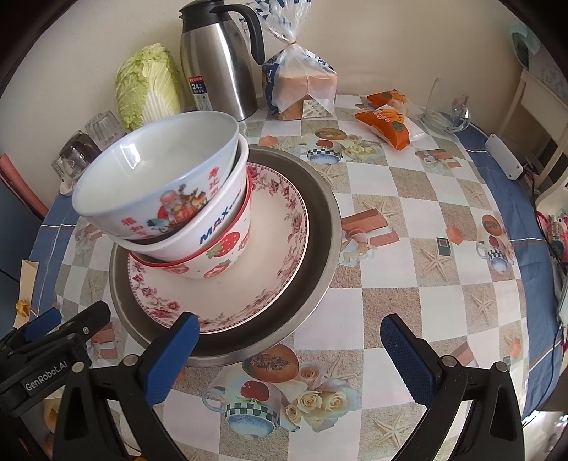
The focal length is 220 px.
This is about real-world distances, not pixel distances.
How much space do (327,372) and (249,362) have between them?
0.237 ft

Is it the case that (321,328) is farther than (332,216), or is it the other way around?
(321,328)

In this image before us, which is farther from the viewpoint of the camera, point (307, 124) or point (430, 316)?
point (307, 124)

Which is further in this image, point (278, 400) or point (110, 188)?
point (278, 400)

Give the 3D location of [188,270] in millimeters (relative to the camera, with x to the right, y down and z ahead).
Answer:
(-68, 14, 139)

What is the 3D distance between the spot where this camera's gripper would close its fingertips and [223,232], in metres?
0.063

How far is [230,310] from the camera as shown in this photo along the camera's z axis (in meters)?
0.164

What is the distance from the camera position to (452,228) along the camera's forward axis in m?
0.230

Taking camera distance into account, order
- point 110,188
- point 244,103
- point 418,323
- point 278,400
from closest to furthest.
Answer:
point 110,188 → point 278,400 → point 418,323 → point 244,103

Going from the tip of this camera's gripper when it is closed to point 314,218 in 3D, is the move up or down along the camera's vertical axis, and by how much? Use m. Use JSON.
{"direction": "up", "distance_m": 0.063}

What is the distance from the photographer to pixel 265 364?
18.1 cm

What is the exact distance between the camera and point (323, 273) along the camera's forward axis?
150mm

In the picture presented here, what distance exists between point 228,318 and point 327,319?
0.093 meters

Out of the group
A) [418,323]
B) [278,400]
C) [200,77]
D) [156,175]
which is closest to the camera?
[156,175]

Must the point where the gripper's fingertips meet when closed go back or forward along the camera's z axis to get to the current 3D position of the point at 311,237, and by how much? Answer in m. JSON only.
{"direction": "forward", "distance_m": 0.042}

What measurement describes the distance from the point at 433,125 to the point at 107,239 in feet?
2.122

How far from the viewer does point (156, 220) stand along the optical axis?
0.086 meters

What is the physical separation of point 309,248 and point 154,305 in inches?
5.50

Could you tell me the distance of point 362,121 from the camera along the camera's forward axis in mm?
311

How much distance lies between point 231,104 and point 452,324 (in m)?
0.473

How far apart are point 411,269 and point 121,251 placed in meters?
0.312

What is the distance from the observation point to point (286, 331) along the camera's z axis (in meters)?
0.134

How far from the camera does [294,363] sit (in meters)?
0.180

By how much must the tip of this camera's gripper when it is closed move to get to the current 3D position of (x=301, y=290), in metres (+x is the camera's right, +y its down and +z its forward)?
(0.009, -0.008, 0.021)

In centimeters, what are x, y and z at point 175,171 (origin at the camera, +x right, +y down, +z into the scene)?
(-8.5, -6.0, 14.1)

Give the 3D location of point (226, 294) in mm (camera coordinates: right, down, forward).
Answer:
(-52, 37, 176)

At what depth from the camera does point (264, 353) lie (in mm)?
185
